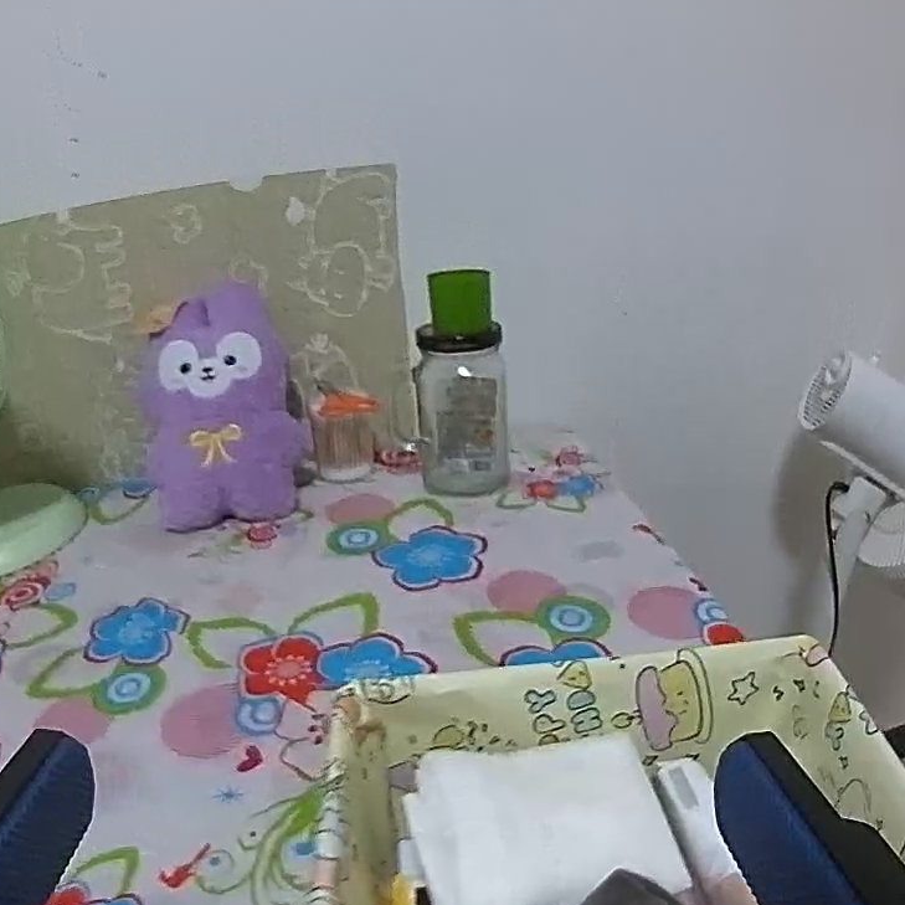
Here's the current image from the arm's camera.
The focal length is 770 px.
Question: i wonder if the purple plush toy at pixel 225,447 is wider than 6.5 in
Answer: No.

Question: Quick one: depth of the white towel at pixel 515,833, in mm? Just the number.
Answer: 228

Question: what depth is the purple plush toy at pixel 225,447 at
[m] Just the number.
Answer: 0.622

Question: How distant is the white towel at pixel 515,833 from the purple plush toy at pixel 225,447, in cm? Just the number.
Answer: 46.3

